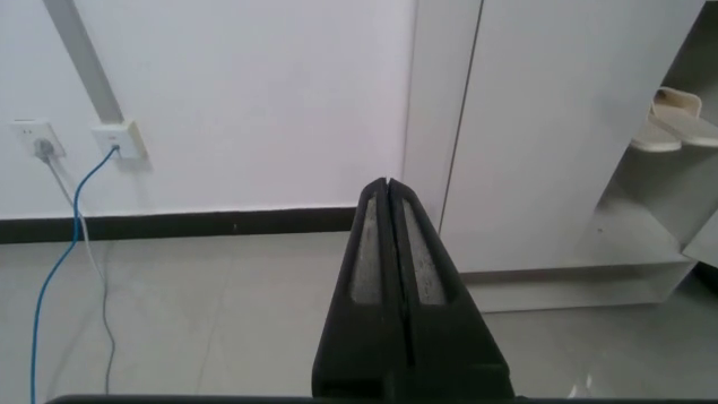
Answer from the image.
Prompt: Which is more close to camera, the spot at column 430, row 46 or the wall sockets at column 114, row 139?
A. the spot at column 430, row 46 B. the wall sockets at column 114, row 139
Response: A

